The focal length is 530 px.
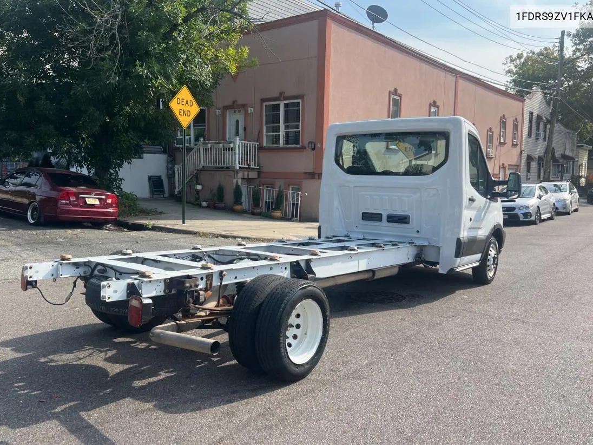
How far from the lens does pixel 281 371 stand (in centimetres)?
412

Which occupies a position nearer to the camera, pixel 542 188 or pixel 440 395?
pixel 440 395

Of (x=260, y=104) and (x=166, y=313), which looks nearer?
(x=166, y=313)

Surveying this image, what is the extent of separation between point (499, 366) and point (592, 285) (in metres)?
4.70

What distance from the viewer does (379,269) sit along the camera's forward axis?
6489 millimetres

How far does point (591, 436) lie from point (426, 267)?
6.15 meters

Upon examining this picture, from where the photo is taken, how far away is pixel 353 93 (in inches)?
748

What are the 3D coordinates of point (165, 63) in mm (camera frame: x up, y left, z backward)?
(4207, 3451, -14045)

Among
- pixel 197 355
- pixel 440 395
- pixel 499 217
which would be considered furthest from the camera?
pixel 499 217

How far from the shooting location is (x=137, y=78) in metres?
13.6

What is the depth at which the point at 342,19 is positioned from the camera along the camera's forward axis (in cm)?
1785

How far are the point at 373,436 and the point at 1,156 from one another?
14.1 m

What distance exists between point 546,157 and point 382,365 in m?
31.7

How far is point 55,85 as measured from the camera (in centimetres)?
1429

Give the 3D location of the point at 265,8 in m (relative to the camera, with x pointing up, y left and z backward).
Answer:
(10.38, 1.49, -25.87)

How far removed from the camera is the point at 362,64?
63.0 feet

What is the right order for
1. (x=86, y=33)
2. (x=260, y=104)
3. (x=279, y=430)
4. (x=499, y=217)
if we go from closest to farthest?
(x=279, y=430) < (x=499, y=217) < (x=86, y=33) < (x=260, y=104)

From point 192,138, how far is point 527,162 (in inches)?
1103

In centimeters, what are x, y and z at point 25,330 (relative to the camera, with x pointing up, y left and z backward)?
(-113, 284, -557)

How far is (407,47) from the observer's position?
22261 mm

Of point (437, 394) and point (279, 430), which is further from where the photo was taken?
point (437, 394)

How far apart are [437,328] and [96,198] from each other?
9560mm

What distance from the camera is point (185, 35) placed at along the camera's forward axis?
14822mm
